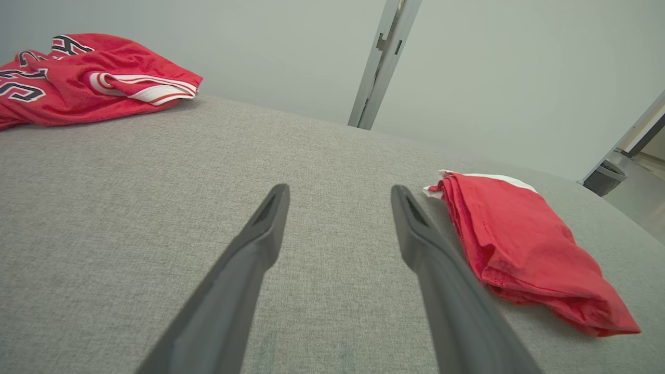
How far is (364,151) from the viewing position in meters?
0.370

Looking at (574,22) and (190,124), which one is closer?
(190,124)

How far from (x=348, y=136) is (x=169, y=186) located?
26.2 cm

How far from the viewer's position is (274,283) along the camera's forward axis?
0.181 m

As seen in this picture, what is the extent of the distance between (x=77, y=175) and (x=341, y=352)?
0.258 meters

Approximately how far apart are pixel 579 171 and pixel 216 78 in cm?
134.2

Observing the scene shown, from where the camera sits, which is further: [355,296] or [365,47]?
[365,47]

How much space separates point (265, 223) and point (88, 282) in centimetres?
15.9

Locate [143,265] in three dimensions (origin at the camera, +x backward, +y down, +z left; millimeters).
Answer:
(-167, 59, 129)

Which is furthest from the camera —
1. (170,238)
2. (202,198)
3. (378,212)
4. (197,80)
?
(197,80)

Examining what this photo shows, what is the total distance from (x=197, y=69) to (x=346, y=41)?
1.264 feet

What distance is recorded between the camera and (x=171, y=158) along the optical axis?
0.253m

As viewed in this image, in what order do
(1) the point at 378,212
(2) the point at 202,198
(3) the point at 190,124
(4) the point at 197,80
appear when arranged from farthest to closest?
(4) the point at 197,80 → (3) the point at 190,124 → (1) the point at 378,212 → (2) the point at 202,198

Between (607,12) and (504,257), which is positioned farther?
(607,12)

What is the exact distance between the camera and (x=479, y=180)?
278 millimetres

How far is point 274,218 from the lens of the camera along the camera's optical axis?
0.083m

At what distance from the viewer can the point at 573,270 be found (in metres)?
0.207

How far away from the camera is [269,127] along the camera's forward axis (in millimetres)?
359

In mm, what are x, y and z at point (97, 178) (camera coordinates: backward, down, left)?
(-212, 0, 204)

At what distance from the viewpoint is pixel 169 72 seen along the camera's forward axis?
345 millimetres

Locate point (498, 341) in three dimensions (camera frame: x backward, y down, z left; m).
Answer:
(-0.051, 0.034, -0.035)

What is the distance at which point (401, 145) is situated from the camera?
0.432 metres

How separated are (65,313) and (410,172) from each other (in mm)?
352
